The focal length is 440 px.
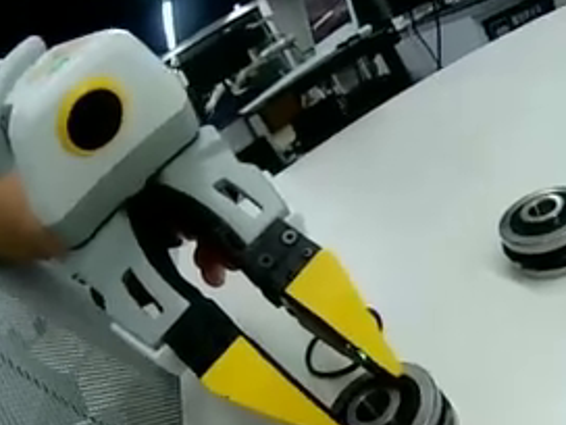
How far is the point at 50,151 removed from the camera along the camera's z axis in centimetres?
12.4

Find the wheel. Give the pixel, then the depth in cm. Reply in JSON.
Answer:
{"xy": [386, 411], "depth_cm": 12.2}

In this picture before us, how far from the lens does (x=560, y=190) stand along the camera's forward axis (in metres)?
0.159

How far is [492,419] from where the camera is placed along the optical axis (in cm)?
11.3

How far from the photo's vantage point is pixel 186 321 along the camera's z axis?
0.145m

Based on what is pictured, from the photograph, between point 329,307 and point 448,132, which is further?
point 448,132

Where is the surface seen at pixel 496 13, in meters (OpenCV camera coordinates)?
(0.954, -0.995, 1.798)

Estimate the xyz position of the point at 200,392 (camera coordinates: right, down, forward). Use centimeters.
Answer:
(-5.4, 10.3, 24.4)

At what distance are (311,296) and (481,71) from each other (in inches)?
19.07

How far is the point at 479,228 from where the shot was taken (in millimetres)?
209

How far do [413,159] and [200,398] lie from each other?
0.249 metres

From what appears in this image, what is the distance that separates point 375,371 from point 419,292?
0.071 meters

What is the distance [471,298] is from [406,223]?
99 mm

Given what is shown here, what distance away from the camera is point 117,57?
133 mm

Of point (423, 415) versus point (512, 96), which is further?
point (512, 96)

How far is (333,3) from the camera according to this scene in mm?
778

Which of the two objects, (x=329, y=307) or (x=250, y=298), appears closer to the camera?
(x=329, y=307)

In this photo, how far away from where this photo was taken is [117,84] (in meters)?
0.133
